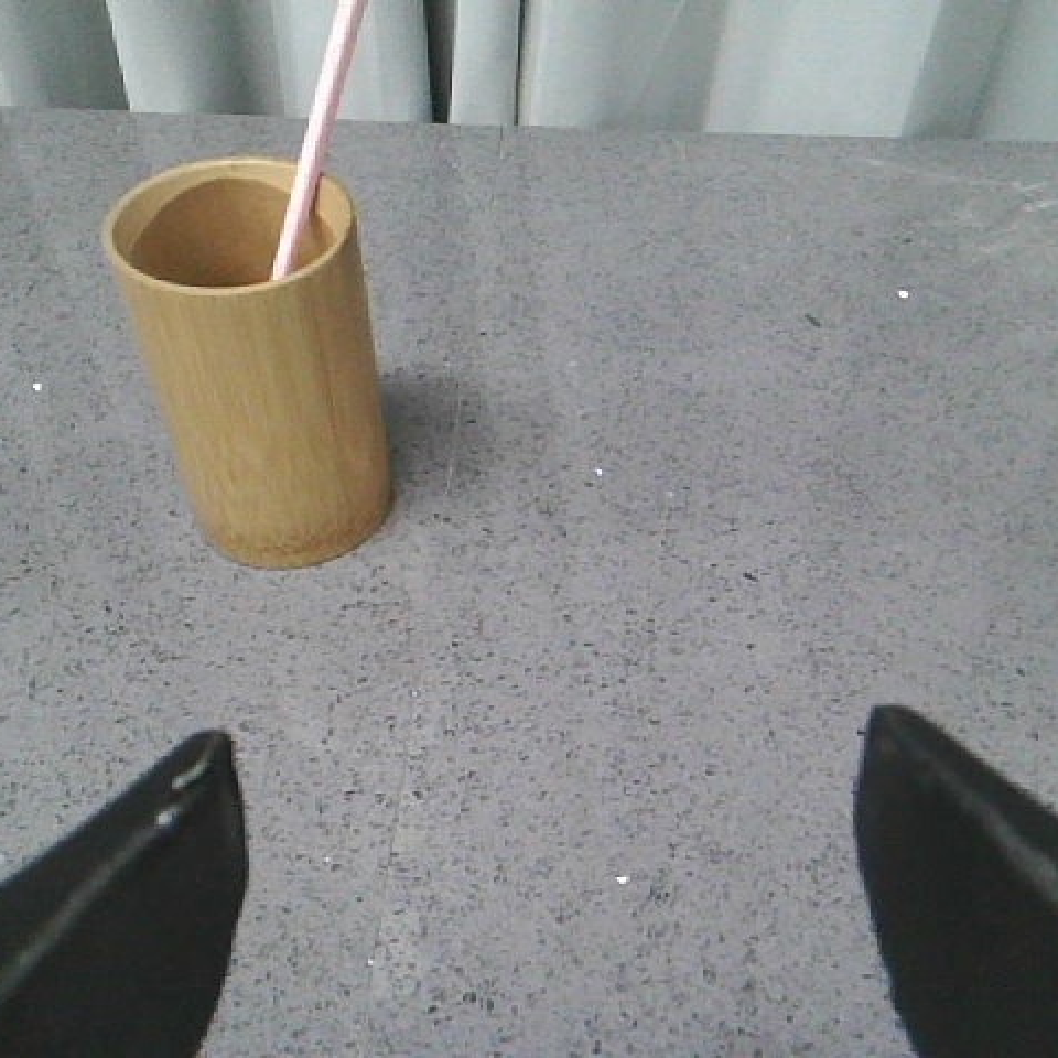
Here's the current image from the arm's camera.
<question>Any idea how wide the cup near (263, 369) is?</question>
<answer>Just about 2.9 in.</answer>
